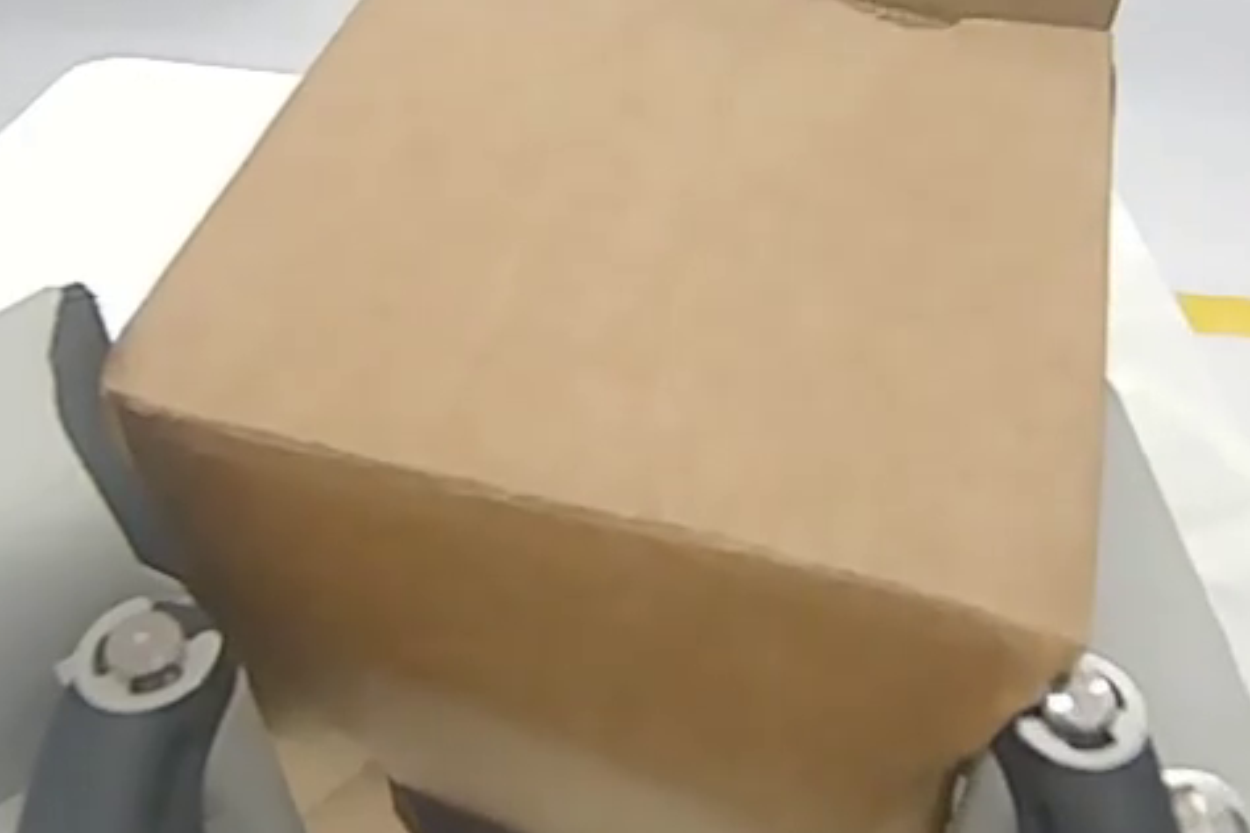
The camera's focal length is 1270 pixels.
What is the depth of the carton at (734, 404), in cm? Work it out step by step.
True size ≈ 7.5 cm
Opposite edges: (193, 233), (1095, 519)
Size in the image = √((1095 − 193)² + (519 − 233)²) = 946 px
Depth = focal length × true size ÷ size in the image = 1270 × 7.5 ÷ 946 = 10.1 cm
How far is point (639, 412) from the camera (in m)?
0.094
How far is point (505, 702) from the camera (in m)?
0.107
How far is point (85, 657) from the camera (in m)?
0.085
